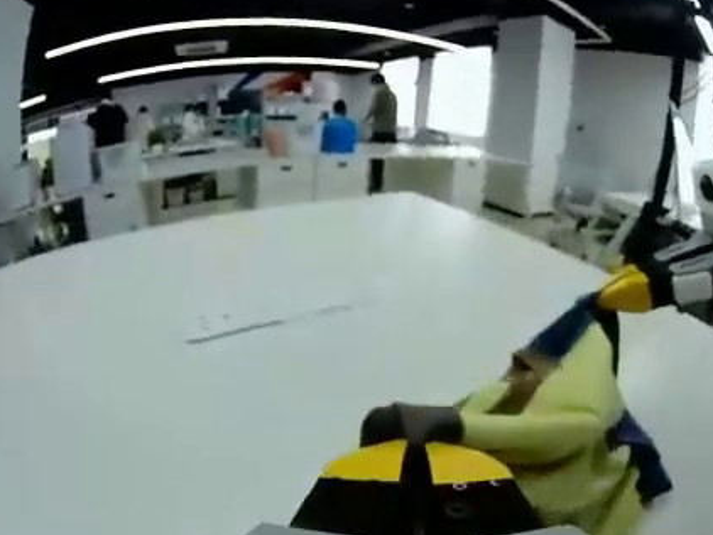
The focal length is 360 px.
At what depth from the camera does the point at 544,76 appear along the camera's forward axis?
3.421 m

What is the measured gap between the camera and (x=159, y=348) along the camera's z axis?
394 mm

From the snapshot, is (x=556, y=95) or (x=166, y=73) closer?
(x=556, y=95)

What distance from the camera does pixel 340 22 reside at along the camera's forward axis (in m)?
4.326

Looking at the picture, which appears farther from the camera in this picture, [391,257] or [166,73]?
[166,73]

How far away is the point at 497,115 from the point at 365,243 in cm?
425.7

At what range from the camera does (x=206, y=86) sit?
5440mm

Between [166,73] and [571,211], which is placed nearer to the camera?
[571,211]

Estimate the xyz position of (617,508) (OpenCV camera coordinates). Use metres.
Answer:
(0.171, 0.165, 0.153)

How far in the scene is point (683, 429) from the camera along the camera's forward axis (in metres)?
0.227

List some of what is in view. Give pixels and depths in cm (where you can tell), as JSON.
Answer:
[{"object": "faint marked strip", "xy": [274, 316], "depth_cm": 46.7}, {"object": "garment", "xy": [568, 427]}, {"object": "big white desk", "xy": [112, 383], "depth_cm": 32.7}]

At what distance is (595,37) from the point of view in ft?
11.019

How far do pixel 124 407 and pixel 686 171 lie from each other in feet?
3.510

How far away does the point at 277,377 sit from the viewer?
0.357 metres

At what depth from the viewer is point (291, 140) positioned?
2318mm

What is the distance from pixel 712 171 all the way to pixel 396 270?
494 millimetres

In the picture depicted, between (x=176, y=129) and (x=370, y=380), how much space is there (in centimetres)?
579.4

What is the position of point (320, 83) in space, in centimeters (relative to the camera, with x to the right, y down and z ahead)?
(-76.2, -333.6, 591.8)
